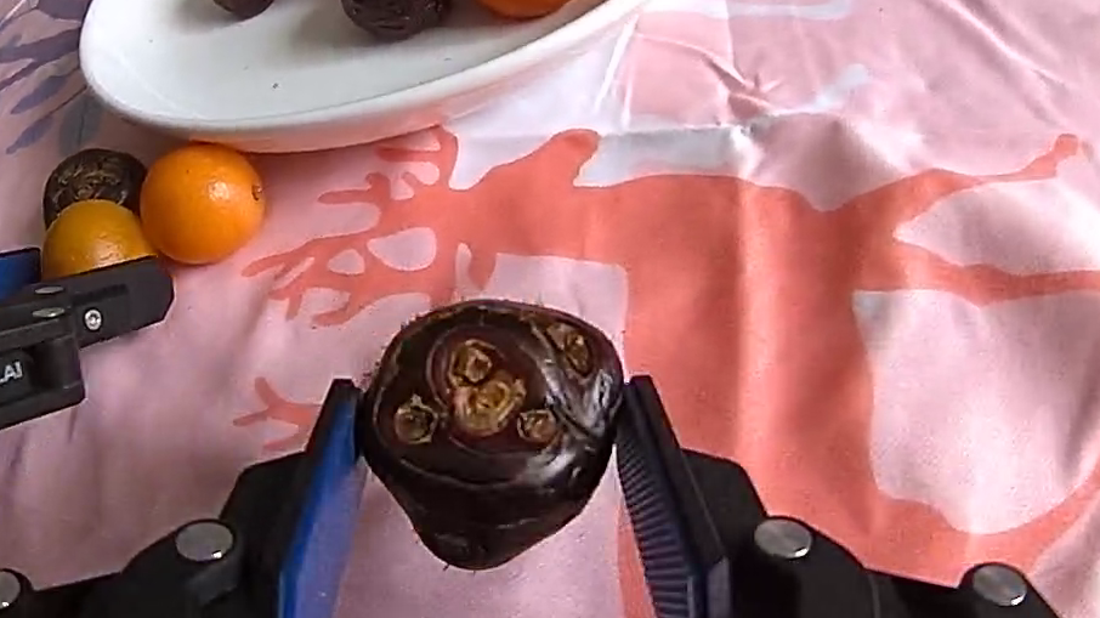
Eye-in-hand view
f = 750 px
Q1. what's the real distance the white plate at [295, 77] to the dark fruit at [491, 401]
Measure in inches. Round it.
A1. 7

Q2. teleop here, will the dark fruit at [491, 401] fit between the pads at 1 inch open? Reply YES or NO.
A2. NO.

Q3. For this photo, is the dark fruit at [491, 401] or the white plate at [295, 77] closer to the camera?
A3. dark fruit

